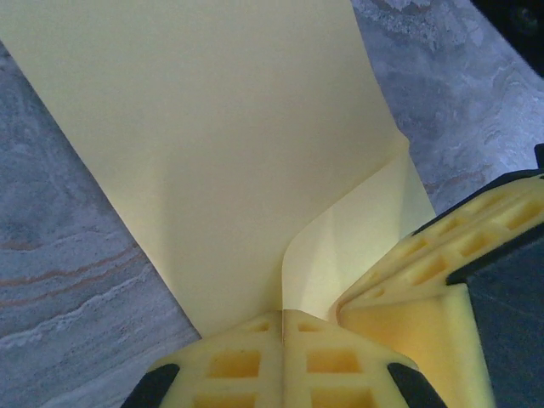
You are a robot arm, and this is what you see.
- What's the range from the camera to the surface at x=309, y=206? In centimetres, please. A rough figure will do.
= 10
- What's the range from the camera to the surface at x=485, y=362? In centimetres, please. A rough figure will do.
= 6
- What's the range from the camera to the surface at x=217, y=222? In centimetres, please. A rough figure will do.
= 9
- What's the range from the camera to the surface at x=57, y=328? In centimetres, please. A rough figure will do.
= 7
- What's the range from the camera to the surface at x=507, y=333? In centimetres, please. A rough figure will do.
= 6
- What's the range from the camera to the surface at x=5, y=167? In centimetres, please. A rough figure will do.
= 7
